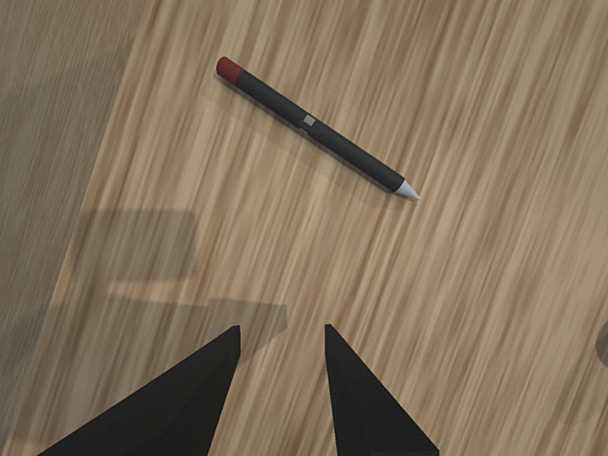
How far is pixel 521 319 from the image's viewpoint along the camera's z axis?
17.1 cm

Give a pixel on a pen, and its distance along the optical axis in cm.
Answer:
(313,127), 14.9 cm

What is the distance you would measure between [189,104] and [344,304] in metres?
0.156

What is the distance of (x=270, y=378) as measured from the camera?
166mm

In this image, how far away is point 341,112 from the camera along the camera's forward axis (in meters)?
0.160

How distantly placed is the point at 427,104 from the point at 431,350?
0.158 metres

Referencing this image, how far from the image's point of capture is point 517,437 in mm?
175

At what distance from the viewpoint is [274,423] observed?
0.167 m

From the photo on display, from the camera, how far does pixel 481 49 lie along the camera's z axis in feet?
0.531

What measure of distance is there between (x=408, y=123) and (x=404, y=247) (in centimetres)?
7.8

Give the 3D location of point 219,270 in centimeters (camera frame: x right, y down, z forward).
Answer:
(-5.3, 2.7, 16.1)

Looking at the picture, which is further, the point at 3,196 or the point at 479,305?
the point at 3,196

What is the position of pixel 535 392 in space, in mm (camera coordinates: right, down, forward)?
(156, 111, 174)

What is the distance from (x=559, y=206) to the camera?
169 millimetres

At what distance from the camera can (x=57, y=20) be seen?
2.506ft

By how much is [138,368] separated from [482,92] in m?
0.278
